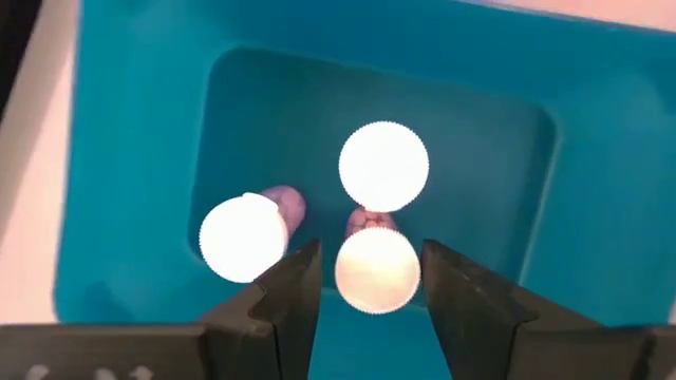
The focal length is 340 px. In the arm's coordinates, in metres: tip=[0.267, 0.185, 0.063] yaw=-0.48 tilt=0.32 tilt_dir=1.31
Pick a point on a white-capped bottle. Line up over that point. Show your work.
White-capped bottle: pixel (377, 270)
Going straight down, the gripper lands at: (372, 252)
Gap right in the picture: about 0.001 m
Gap up in the picture: about -0.004 m
Picture right, in the arm's axes = (cos(yaw), sin(yaw)) = (cos(-0.48), sin(-0.48)) = (0.887, -0.462)
Picture up, in the arm's axes = (-sin(yaw), cos(yaw)) = (0.462, 0.887)
Move = gap right * picture right + gap up * picture up = 0.001 * (0.887, -0.462) + (-0.004) * (0.462, 0.887) = (-0.001, -0.004) m
Goal = tip + move = (0.267, 0.185) + (-0.001, -0.004) = (0.266, 0.181) m
Length of the move = sqrt((-0.001)^2 + (-0.004)^2) = 0.004 m
Lined up before the move (within 0.02 m)? 0.004 < 0.02, so yes
